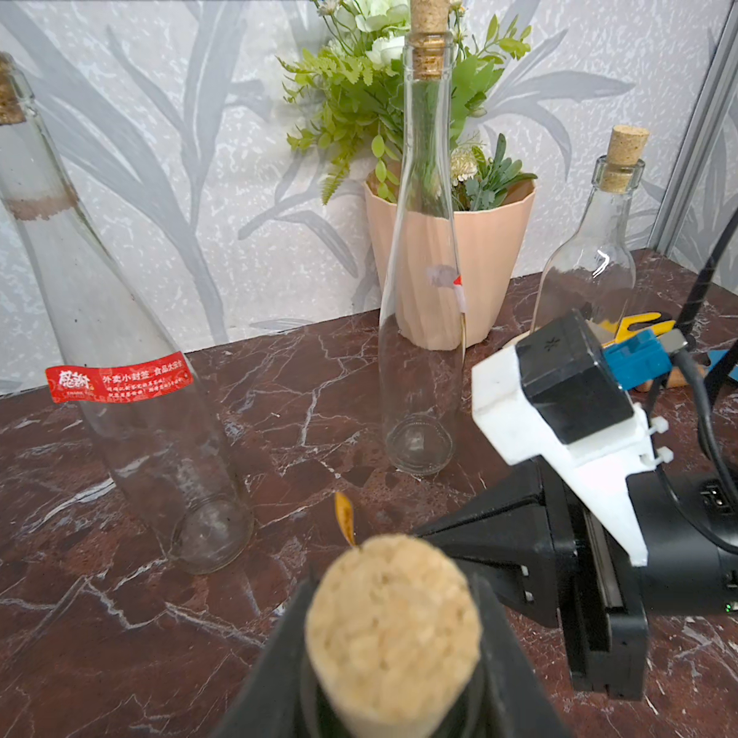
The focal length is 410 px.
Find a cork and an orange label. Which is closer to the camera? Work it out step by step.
Cork: pixel (392, 628), depth ≈ 6.5 cm
Orange label: pixel (342, 500), depth ≈ 37.4 cm
Depths: 6.5 < 37.4
Closer to the camera: cork
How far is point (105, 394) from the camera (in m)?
0.228
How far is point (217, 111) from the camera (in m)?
0.456
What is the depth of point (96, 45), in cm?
39.2
